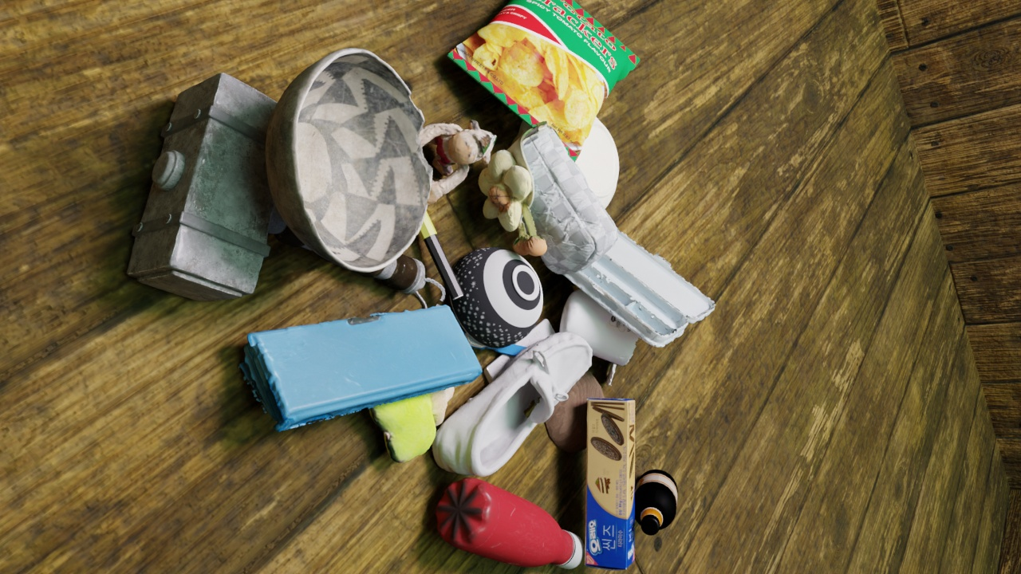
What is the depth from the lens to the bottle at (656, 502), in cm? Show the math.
Edge pixels: (654, 469), (654, 534)
True size across the view ≈ 8.7 cm
Size in the image = 534 − 469 = 65 px
Focal length ≈ 730 px
Depth = focal length × true size / size in the image = 730 × 8.7 / 65 = 97.7 cm
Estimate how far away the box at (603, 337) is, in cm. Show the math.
Edge pixels: (563, 309), (628, 361)
True size across the view ≈ 11.4 cm
Size in the image = √((628 − 563)² + (361 − 309)²) = 83 px
Depth = focal length × true size / size in the image = 730 × 11.4 / 83 = 100.3 cm
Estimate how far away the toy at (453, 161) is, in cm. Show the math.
Edge pixels: (433, 123), (433, 203)
True size across the view ≈ 8.8 cm
Size in the image = 203 − 123 = 80 px
Depth = focal length × true size / size in the image = 730 × 8.8 / 80 = 80.3 cm
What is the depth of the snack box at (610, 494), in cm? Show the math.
Edge pixels: (610, 398), (610, 569)
True size across the view ≈ 21.5 cm
Size in the image = 569 − 398 = 171 px
Depth = focal length × true size / size in the image = 730 × 21.5 / 171 = 91.8 cm
